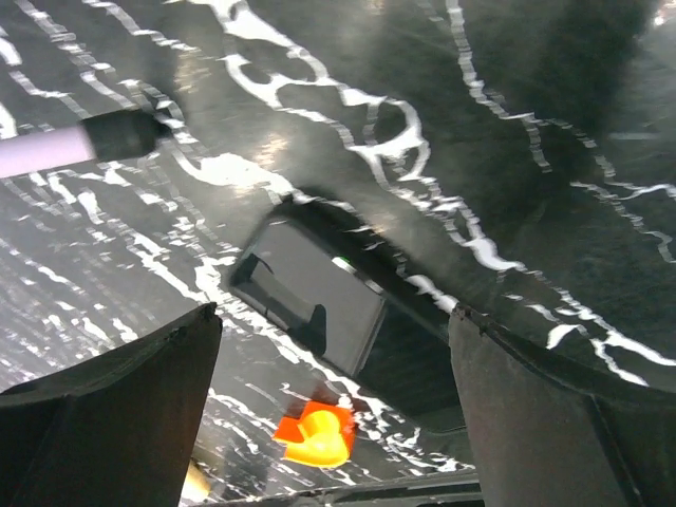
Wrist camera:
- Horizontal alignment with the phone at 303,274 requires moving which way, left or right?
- Left
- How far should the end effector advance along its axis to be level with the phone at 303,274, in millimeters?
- ~36 mm
